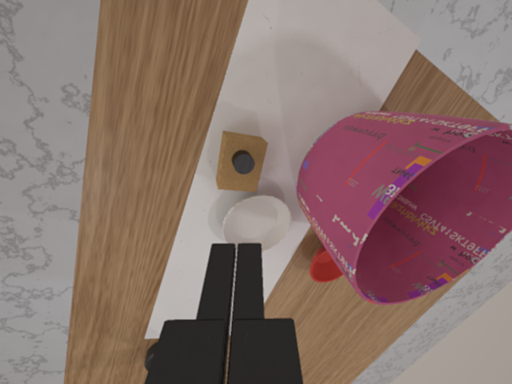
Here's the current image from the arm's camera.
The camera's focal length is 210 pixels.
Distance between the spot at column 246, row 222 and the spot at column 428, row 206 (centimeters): 26.6
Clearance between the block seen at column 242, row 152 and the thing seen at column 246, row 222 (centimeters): 1.0
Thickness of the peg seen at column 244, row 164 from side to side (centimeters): 2.3
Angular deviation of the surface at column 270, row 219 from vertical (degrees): 90
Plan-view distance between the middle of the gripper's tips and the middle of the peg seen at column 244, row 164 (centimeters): 2.8
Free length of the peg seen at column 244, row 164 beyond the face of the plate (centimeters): 1.5
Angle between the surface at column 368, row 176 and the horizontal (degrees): 88
